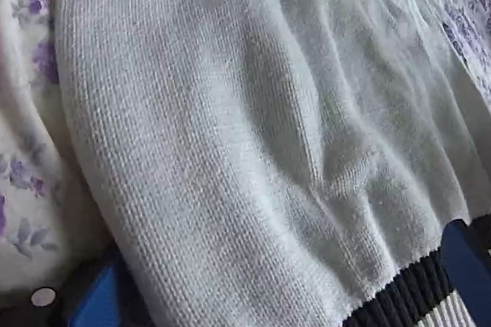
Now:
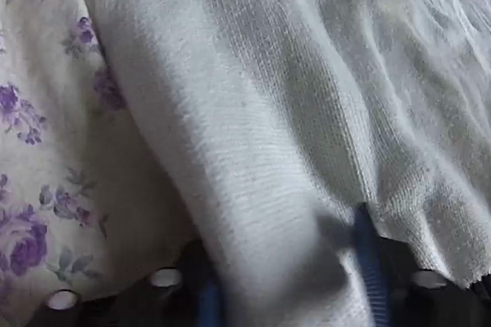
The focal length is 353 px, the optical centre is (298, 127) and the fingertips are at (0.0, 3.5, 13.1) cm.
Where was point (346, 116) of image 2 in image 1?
[298, 97]
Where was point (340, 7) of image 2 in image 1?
out of view
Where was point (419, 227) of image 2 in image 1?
[362, 207]
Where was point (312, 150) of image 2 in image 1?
[263, 127]
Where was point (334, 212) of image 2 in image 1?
[281, 189]
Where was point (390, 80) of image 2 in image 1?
[341, 65]
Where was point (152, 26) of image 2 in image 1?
out of view
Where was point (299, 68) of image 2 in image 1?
[256, 47]
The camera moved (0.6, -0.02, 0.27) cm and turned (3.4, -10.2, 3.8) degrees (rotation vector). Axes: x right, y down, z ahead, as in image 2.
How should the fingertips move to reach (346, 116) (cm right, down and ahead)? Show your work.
Match in image 1: (298, 97)
Lens distortion: small
Corrected for the turn = (298, 97) rotated by (-3.4, 10.2, -3.8) degrees = (360, 116)
Disparity in x = 360 - 346 = 14 px
Pixels from centre = 360 - 298 = 62 px
Depth = (focal length * move right - pixels from centre * move ahead) / disparity = (353 * 0.6 - 62 * 0.27) / 14 = (211.8 - 16.74) / 14 = 195.06 / 14 = 13.9 cm
Right of the camera = (x - centre x) * depth / focal length = (346 - 298) * 13.9 / 353 = 1.9 cm
Down from the camera = (y - centre y) * depth / focal length = (116 - 127) * 13.9 / 353 = -0.4 cm
From the fingertips = (right, down, depth) - fingertips = (1.9, -0.4, 13.9) - (0.0, 3.5, 13.1) = (1.9, -3.9, 0.8) cm
Between the fingers? no
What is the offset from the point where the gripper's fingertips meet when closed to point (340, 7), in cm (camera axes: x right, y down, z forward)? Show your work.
Match in image 1: out of view, so can't triangulate
Depth ≈ 18.1 cm
Right of the camera ≈ 2.3 cm
Down from the camera ≈ -6.5 cm
From the fingertips = (right, down, depth) - fingertips = (2.3, -6.5, 18.1) - (0.0, 3.5, 13.1) = (2.3, -10.0, 5.0) cm
Between the fingers? no
